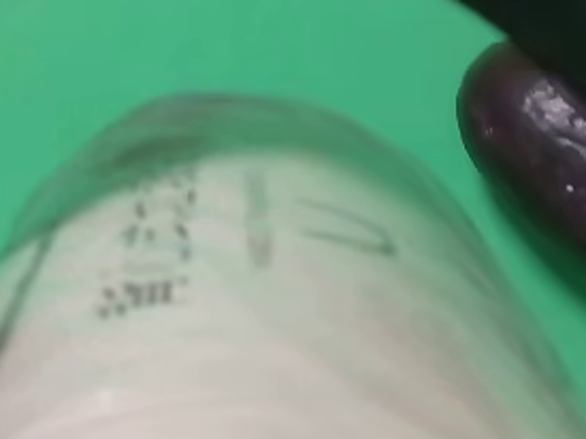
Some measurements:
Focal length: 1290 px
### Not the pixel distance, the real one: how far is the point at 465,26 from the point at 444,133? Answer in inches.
Approximately 1.3 inches.

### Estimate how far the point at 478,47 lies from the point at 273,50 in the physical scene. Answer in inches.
Approximately 2.5 inches.

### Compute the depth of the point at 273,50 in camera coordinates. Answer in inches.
Approximately 16.0 inches.

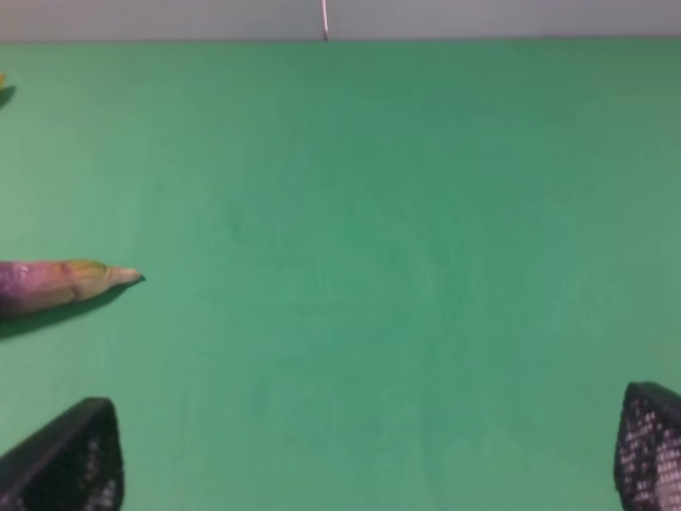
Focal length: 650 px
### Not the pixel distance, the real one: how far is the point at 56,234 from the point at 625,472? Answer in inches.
Approximately 18.7 inches.

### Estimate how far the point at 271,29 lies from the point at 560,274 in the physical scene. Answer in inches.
Approximately 15.2 inches.

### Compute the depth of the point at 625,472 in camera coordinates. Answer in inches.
Approximately 4.4 inches.

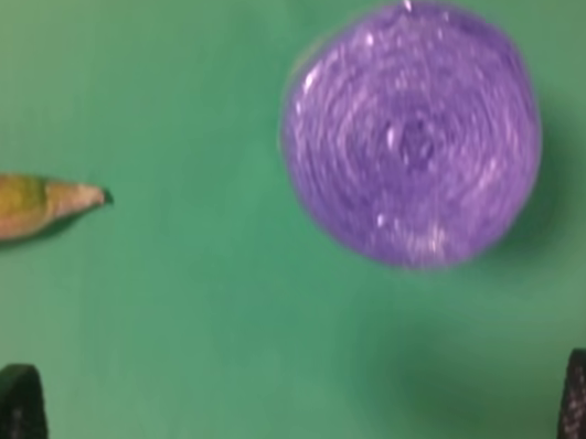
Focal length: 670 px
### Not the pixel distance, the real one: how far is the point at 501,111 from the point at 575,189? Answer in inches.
Approximately 5.7 inches.

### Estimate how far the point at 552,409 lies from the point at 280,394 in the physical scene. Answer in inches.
Approximately 4.7 inches.

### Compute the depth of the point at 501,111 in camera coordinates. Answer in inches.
Approximately 6.2 inches.

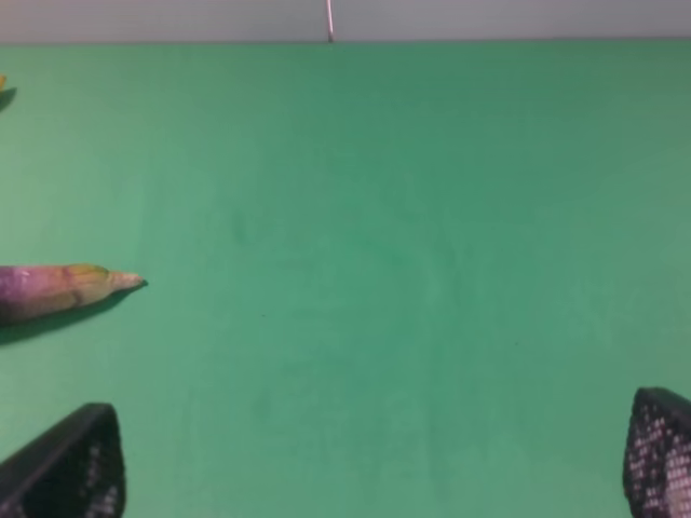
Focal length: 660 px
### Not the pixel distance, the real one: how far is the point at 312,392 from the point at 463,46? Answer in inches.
Approximately 15.9 inches.

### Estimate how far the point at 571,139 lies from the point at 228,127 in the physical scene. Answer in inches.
Approximately 11.6 inches.

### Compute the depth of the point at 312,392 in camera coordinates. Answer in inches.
Approximately 16.0 inches.

